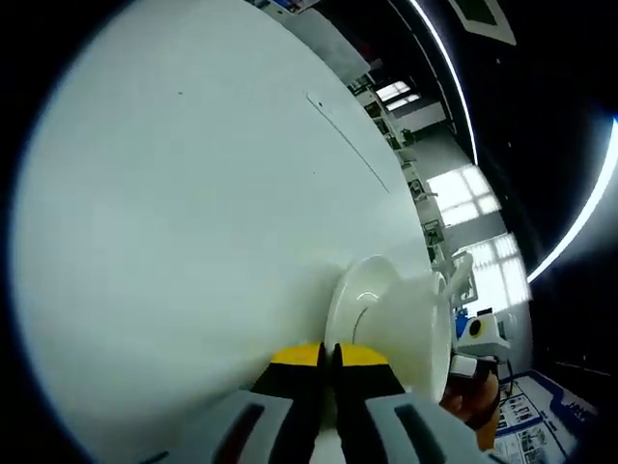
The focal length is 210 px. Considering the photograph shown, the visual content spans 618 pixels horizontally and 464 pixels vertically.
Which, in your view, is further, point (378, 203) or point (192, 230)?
point (378, 203)

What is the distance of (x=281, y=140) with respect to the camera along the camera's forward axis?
162mm

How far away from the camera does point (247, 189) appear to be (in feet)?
0.386

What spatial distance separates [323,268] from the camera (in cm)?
15.8

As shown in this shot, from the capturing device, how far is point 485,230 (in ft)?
12.021

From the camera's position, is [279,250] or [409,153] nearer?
[279,250]

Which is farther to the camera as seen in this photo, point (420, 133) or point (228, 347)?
point (420, 133)

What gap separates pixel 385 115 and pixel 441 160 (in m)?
2.578

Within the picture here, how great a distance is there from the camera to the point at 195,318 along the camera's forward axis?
7.2cm

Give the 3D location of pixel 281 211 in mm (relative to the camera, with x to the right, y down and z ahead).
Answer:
(-29, -28, 138)

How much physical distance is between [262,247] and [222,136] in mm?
82

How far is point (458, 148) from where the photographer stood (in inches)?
175.09

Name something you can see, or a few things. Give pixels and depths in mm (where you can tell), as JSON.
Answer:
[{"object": "saucer", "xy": [350, 302]}, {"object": "white cup", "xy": [416, 323]}, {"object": "white tabletop", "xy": [193, 223], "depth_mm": 84}]

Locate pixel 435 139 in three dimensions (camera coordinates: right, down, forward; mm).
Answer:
(3428, -3410, 4896)

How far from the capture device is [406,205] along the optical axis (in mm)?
611

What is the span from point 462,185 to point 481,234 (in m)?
1.500

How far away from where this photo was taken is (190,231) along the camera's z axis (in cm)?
8.2

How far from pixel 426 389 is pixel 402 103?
6.620 m
